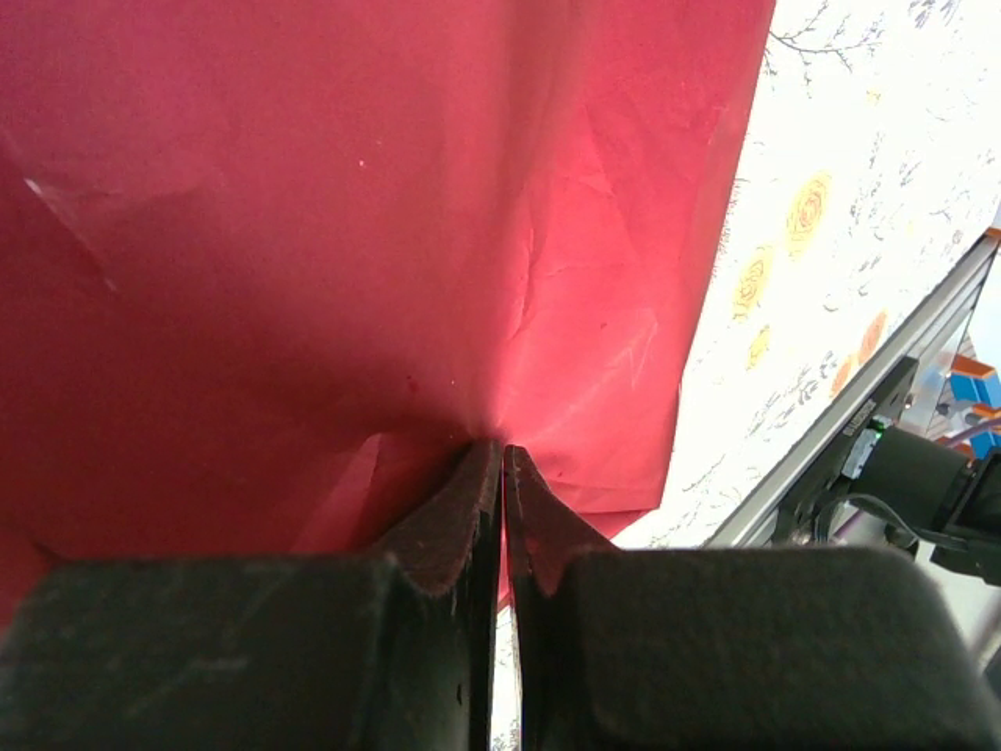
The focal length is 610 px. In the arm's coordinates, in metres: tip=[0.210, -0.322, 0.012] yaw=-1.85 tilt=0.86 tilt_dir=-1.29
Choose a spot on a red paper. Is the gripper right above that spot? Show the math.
Red paper: pixel (324, 243)
Where the gripper would land: (498, 453)
Offset right in the image ~ -0.040 m
Offset up in the image ~ 0.059 m
Image right, in the arm's axes = (cos(yaw), sin(yaw)) = (cos(-1.85), sin(-1.85)) = (-0.276, -0.961)
Image up, in the arm's axes = (-sin(yaw), cos(yaw)) = (0.961, -0.276)
Move = offset right * image right + offset up * image up = -0.040 * (-0.276, -0.961) + 0.059 * (0.961, -0.276) = (0.068, 0.022) m
New position = tip + move = (0.210, -0.322) + (0.068, 0.022) = (0.278, -0.300) m
Length of the move = sqrt(0.068**2 + 0.022**2) = 0.071 m
Lined up (within 0.02 m)? 0.071 >= 0.02, so no
